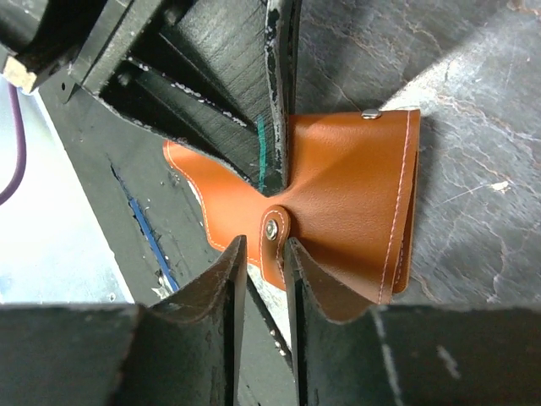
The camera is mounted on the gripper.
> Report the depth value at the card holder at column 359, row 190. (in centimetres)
12.3 cm.
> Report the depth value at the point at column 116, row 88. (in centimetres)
10.5 cm.
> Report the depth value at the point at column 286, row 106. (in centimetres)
11.2 cm.
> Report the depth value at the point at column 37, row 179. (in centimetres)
33.2 cm.
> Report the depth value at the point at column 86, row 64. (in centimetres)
9.4 cm.
